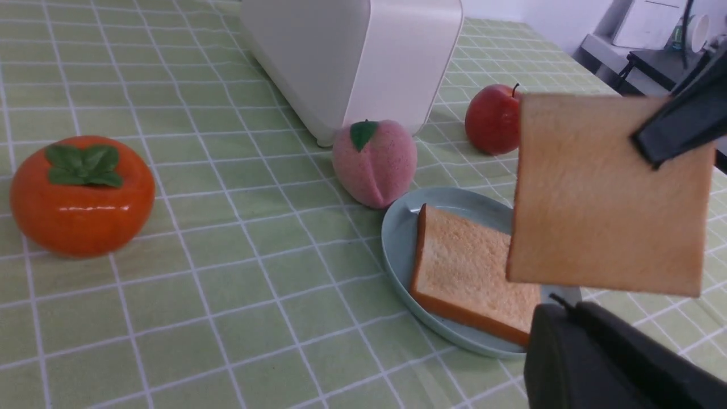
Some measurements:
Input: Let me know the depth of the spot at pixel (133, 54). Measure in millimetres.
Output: 534 mm
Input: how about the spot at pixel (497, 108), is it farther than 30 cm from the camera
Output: yes
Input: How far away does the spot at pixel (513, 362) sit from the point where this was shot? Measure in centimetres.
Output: 38.9 cm
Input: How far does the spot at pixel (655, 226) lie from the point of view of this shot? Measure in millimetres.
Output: 304 mm
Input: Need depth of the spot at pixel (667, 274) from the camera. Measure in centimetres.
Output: 30.2 cm
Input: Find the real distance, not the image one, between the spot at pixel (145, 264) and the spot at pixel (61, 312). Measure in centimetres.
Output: 6.0 cm
